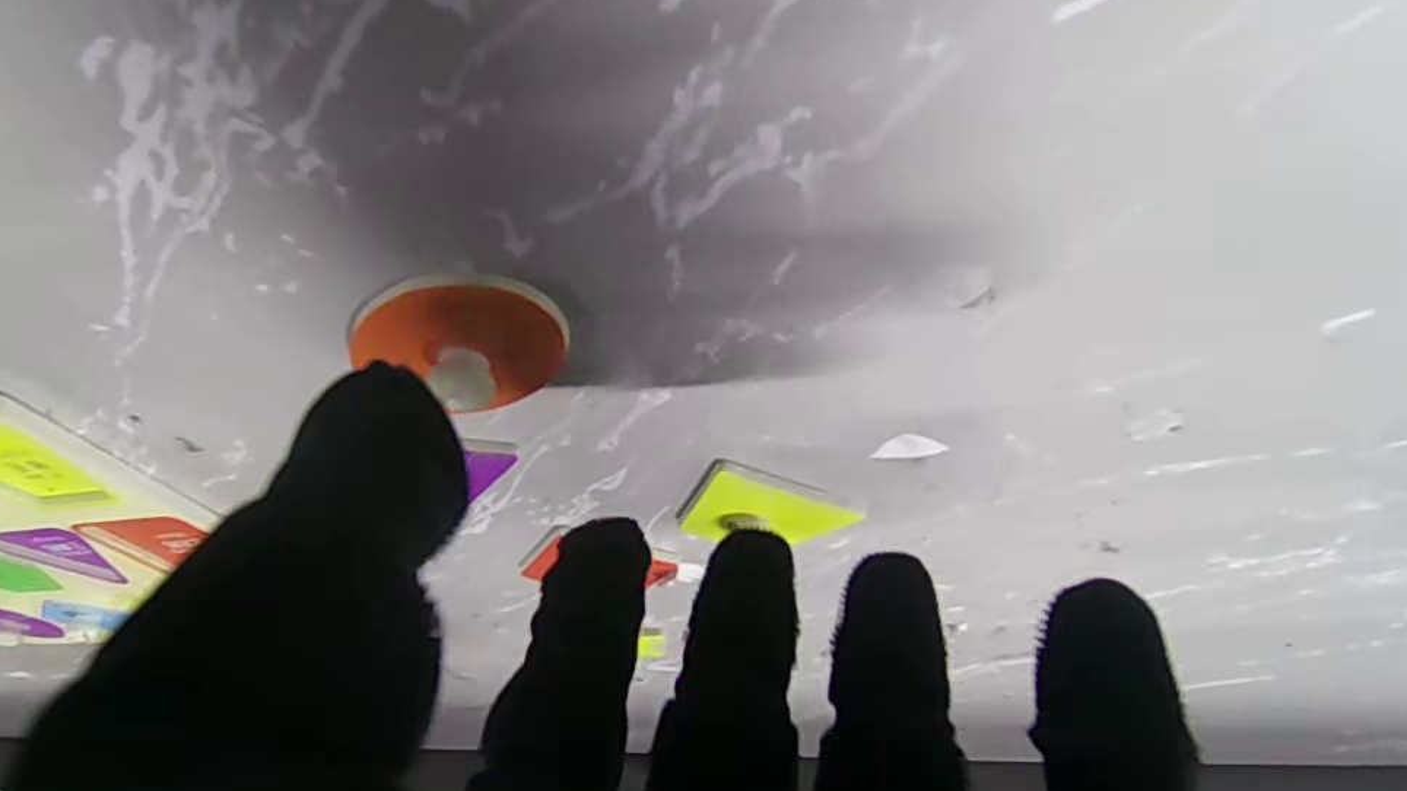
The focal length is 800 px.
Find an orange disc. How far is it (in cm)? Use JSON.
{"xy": [459, 337], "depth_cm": 16.4}
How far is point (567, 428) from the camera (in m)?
0.193
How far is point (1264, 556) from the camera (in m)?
0.229
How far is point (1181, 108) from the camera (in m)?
0.112
